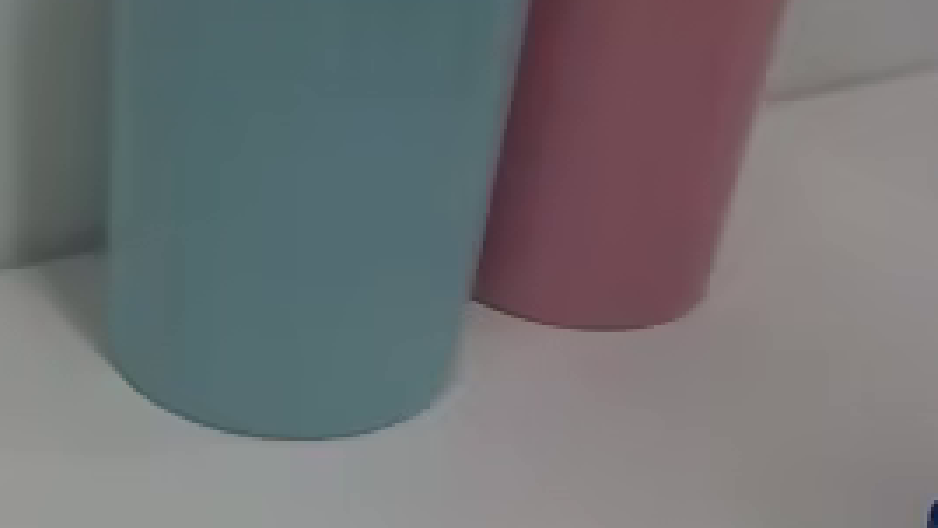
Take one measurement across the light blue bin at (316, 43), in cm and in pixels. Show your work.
Real span ≈ 13.9 cm
Edge pixels: (115, 96), (507, 113)
Span in the image = √((507 - 115)² + (113 - 96)²) = 392 px
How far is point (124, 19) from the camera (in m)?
0.47
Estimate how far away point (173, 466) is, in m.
0.48
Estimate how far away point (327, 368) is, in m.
0.50
